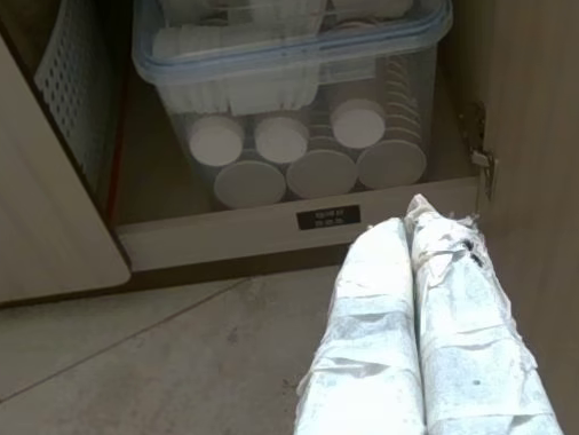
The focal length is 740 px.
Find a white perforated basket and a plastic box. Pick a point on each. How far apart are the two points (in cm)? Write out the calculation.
White perforated basket: at (74, 72), depth ≈ 80.5 cm
Plastic box: at (293, 9), depth ≈ 74.2 cm
Difference in the image plane ≈ 24.8 cm
Depth difference = 80.5 - 74.2 = 6.3 cm
Straight-line distance = sqrt(difference in the image plane^2 + depth difference^2) = sqrt(24.8^2 + 6.3^2) = 25.6 cm
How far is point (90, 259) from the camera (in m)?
0.807
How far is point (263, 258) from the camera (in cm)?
89.5
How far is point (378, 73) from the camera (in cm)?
70.9
